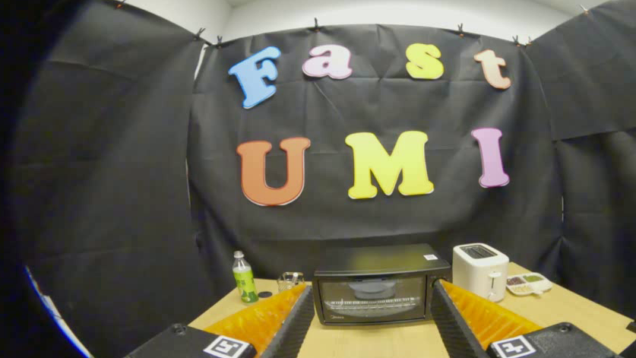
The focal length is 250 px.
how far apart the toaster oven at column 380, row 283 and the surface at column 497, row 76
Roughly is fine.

1269 millimetres.

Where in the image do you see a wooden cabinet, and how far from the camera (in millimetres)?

I can't answer that: there isn't a wooden cabinet in the photo.

